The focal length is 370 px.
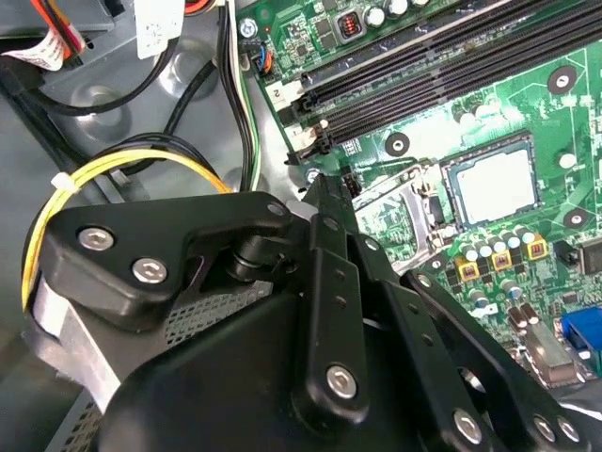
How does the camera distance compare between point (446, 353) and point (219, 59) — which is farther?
point (219, 59)

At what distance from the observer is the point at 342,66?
14.3 cm

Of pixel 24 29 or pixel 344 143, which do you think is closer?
pixel 24 29

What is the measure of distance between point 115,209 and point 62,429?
0.094 m

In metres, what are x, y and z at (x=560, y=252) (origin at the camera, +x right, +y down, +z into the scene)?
(0.144, 0.016, 0.203)

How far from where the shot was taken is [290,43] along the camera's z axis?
0.160m

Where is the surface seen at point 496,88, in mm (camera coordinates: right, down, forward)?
(89, -61, 166)

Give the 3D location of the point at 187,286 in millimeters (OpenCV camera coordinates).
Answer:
(-29, 16, 95)

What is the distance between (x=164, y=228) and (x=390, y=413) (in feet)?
0.198

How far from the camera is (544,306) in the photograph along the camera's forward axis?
22.4cm

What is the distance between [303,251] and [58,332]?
62 millimetres

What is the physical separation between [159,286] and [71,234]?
0.019 m

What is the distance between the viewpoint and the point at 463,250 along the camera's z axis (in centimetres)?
20.4

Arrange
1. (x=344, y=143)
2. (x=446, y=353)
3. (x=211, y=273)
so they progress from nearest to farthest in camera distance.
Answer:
(x=446, y=353) < (x=211, y=273) < (x=344, y=143)

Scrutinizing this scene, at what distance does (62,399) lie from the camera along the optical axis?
148 mm

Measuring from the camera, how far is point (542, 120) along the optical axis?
0.172m

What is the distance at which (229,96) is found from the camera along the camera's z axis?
0.169m

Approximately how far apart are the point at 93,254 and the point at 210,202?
37mm

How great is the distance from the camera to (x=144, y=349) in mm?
68

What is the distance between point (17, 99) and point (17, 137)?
1.8 centimetres

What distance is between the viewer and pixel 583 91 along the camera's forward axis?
16.5cm

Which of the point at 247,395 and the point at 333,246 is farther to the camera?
the point at 333,246

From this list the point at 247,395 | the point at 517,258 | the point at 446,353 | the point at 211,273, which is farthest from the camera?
the point at 517,258
